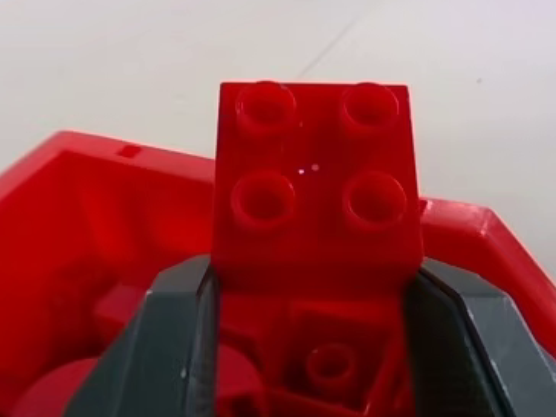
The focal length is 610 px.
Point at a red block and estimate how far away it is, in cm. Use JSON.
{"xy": [318, 210], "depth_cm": 9.6}
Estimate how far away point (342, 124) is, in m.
0.099
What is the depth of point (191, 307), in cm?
7.8
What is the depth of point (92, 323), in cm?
20.9
